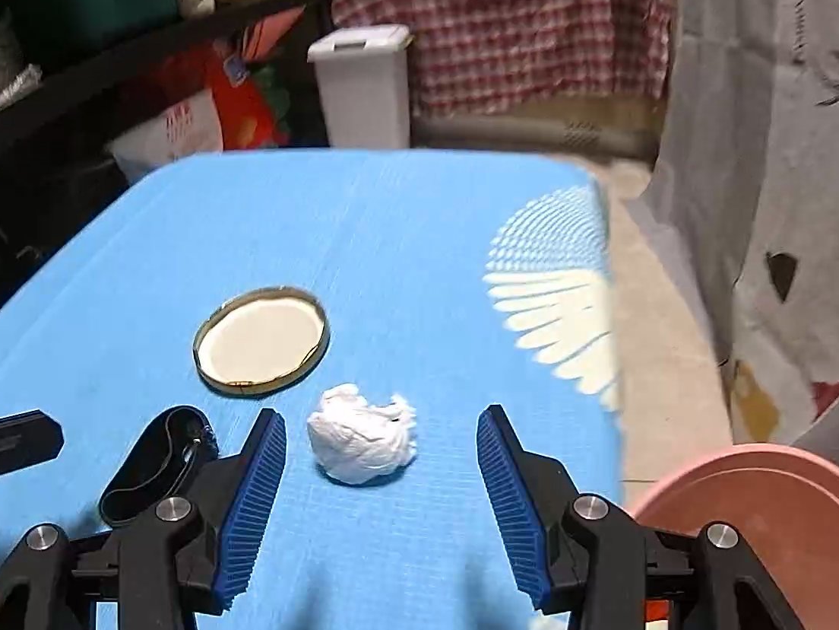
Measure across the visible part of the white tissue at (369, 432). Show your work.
Real span ~ 4.3 cm
Edge pixels: (310, 435), (414, 431)
Apparent span = sqrt((414 - 310)**2 + (435 - 431)**2) = 104 px
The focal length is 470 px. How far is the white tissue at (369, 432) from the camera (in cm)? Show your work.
Depth = focal length * real span / apparent span = 470 * 4.3 / 104 = 19.4 cm
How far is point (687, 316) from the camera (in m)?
0.649
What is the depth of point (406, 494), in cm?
18.1
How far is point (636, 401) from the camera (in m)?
0.554
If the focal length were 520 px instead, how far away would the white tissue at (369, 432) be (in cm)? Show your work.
Depth = focal length * real span / apparent span = 520 * 4.3 / 104 = 21.5 cm
